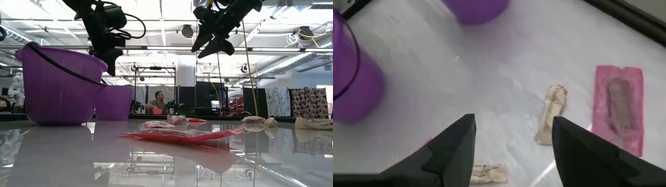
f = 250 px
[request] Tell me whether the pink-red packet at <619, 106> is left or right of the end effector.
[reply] Right
